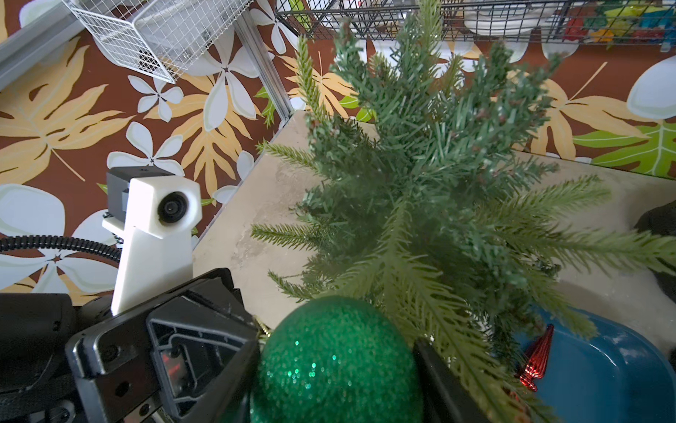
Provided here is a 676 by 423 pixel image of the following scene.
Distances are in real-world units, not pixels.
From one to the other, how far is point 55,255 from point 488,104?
26.61 inches

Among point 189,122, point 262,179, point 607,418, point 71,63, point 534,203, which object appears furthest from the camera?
point 262,179

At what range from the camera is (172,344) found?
14.1 cm

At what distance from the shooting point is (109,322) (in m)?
0.14

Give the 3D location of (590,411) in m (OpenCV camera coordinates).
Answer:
(0.313, 0.232, 0.314)

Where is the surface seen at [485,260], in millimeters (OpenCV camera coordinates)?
(69, 22, 119)

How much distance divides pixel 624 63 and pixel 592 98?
0.180 ft

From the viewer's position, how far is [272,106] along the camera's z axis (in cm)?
77.2

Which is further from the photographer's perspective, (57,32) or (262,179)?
(262,179)

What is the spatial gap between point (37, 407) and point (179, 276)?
11.6cm

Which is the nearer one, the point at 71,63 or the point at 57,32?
the point at 57,32

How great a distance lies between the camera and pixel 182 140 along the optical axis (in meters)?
0.57

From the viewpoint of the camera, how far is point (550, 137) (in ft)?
1.58

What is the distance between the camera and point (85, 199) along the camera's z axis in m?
0.45

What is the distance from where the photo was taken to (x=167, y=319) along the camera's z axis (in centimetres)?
14.0

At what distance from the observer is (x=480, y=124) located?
5.15 inches

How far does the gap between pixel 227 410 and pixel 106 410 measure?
4.68 inches

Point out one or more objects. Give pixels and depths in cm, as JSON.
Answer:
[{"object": "dark red drop", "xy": [536, 358], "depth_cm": 33.4}]
